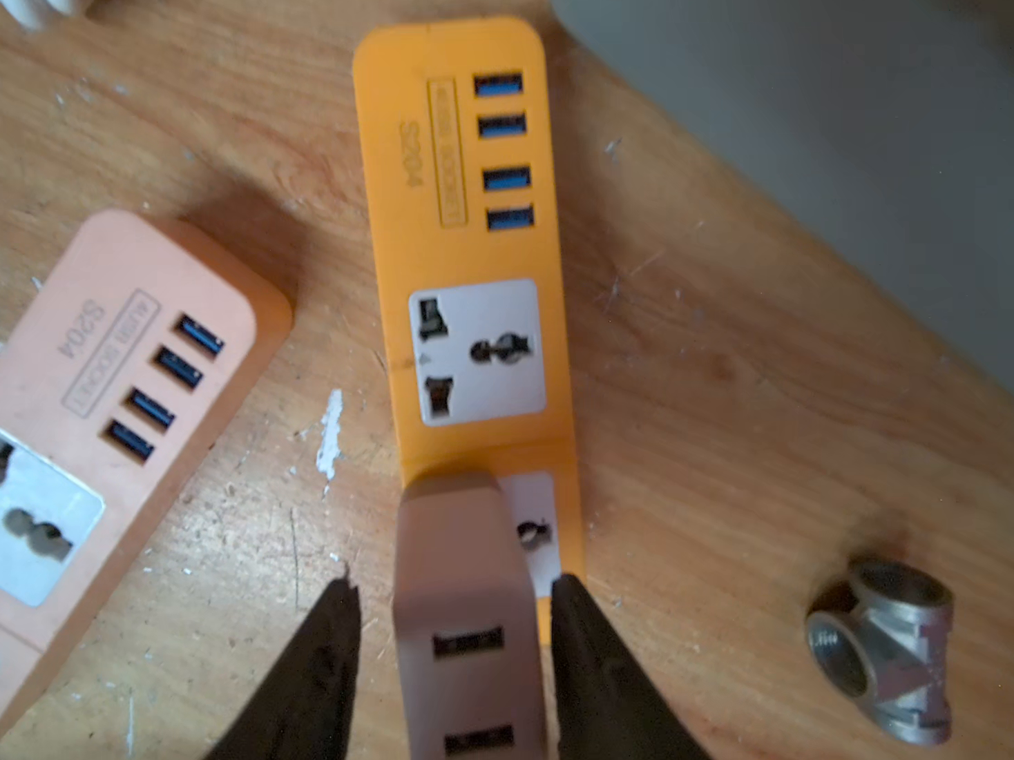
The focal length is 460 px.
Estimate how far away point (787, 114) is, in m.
0.151
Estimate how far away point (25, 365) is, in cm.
11.6
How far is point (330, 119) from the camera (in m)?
0.143
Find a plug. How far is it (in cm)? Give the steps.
Location: (464, 596)
Endpoints: (394, 625), (535, 613)
Size in pixels = √((535 - 394)² + (625 - 613)²) = 142 px
Real size ≈ 2.5 cm
Depth = focal length · real size / size in pixels = 460 · 2.5 / 142 = 8.1 cm
